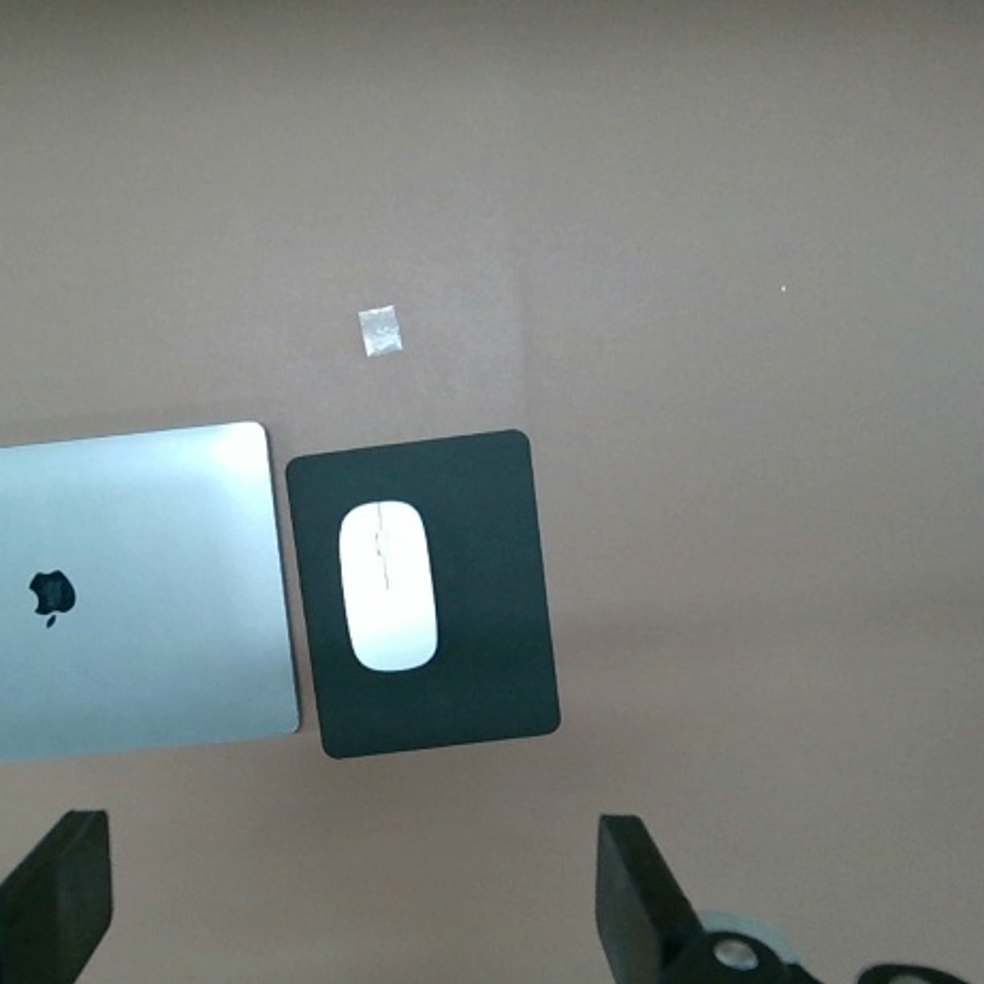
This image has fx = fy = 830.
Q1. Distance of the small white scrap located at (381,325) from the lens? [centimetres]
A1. 54.0 centimetres

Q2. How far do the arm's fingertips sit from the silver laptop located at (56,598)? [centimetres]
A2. 44.2 centimetres

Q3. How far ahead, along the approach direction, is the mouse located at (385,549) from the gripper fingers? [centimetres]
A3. 38.6 centimetres

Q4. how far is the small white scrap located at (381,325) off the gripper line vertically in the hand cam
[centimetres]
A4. up 15.6 centimetres

